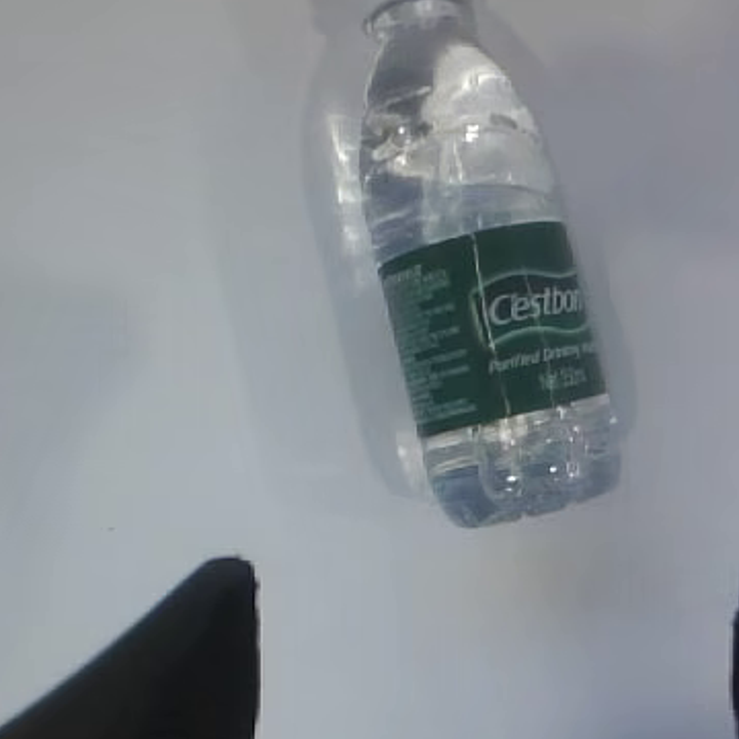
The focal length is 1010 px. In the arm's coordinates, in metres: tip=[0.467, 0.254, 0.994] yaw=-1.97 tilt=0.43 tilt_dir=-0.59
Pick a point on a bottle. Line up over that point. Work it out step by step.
Bottle: pixel (516, 425)
Spot straight below the gripper: (436, 502)
Offset right in the picture ≈ 0.021 m
Offset up in the picture ≈ 0.023 m
Picture right, in the arm's axes = (cos(yaw), sin(yaw)) = (cos(-1.97), sin(-1.97)) = (-0.389, -0.921)
Picture up, in the arm's axes = (-sin(yaw), cos(yaw)) = (0.921, -0.389)
Move = offset right * picture right + offset up * picture up = 0.021 * (-0.389, -0.921) + 0.023 * (0.921, -0.389) = (0.013, -0.028) m
New position = tip + move = (0.467, 0.254) + (0.013, -0.028) = (0.480, 0.226) m
Length of the move = sqrt(0.013^2 + (-0.028)^2) = 0.031 m
Already lined up (within 0.02 m)? 0.031 >= 0.02, so no
